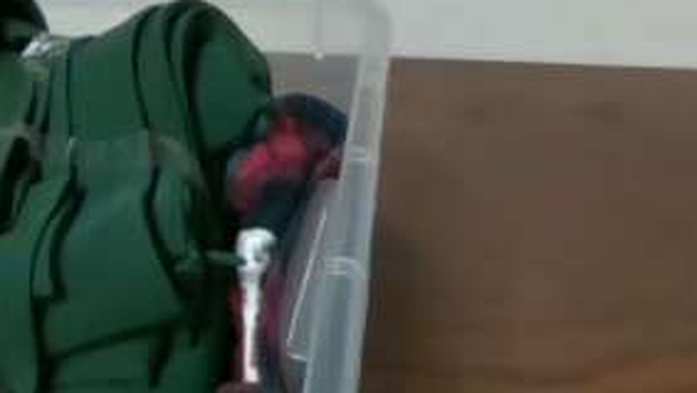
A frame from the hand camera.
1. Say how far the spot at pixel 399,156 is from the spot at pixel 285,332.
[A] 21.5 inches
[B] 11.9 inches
B
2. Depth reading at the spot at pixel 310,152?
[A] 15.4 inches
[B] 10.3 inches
B
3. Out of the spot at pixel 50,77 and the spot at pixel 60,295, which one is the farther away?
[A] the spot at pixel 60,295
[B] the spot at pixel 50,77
B
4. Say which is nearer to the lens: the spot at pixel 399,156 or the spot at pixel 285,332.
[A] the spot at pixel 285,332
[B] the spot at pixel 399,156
A
